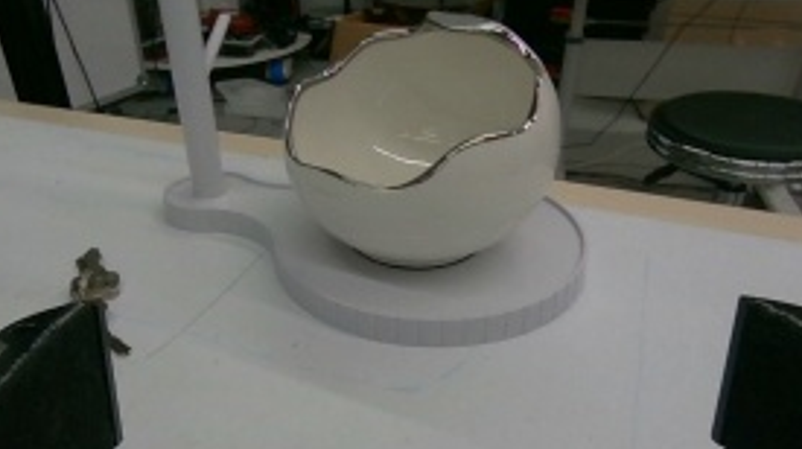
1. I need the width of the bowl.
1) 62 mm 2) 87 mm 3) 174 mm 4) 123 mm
4)
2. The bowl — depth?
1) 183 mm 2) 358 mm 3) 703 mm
2)
